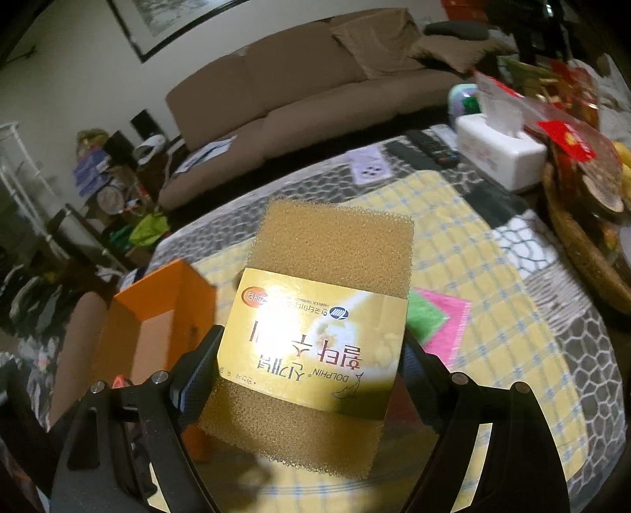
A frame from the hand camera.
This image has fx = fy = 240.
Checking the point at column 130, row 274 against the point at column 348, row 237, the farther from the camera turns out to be the point at column 130, row 274.
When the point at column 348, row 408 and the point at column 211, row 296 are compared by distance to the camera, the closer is the point at column 348, row 408.
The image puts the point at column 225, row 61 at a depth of 1055 mm.
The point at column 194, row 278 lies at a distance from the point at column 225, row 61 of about 1487 mm.
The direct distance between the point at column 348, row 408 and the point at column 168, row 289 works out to 413 mm.
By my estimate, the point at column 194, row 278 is 353 mm from the camera.
